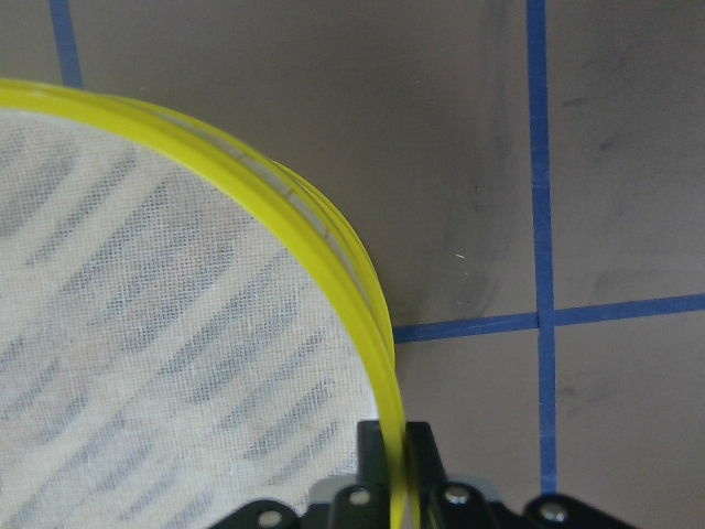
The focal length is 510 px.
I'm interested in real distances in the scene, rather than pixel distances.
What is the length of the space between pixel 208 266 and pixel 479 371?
0.192 m

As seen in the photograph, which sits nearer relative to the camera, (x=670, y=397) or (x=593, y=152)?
(x=593, y=152)

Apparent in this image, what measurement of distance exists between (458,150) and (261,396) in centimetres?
17.0

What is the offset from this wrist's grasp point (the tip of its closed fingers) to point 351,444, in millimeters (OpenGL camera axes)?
(-13, -3, -14)

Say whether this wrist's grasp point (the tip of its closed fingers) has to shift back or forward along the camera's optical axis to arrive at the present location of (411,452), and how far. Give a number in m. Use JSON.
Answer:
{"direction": "back", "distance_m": 0.021}

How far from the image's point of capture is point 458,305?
0.954ft

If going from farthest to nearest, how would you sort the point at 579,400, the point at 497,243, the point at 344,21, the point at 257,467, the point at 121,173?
the point at 579,400 > the point at 497,243 > the point at 344,21 > the point at 257,467 > the point at 121,173

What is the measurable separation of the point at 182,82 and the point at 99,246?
5.21 inches

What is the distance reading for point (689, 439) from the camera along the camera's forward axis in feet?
1.028

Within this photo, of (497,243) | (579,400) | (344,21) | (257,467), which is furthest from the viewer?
(579,400)

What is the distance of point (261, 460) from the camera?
0.177 m

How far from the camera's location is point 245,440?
176 millimetres

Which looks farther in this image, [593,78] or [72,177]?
[593,78]

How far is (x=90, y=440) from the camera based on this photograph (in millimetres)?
176

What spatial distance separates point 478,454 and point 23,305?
0.254 meters

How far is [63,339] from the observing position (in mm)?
169

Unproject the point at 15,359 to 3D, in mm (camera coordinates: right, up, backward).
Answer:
(-115, -33, -170)

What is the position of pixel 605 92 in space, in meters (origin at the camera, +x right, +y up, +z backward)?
(0.131, 0.090, -0.271)

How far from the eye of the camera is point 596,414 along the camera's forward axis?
1.009 ft

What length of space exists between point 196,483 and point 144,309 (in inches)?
2.55

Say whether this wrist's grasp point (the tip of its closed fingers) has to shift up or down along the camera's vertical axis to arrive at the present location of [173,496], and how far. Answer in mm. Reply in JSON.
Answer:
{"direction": "down", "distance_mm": 23}

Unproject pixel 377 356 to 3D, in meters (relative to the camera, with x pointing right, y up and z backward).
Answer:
(0.005, -0.025, -0.135)

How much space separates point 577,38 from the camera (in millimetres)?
265

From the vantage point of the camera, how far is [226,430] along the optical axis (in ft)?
0.573

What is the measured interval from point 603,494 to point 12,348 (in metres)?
0.329

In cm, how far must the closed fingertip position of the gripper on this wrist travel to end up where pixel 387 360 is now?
4.0

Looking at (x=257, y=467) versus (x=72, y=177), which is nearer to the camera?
(x=72, y=177)
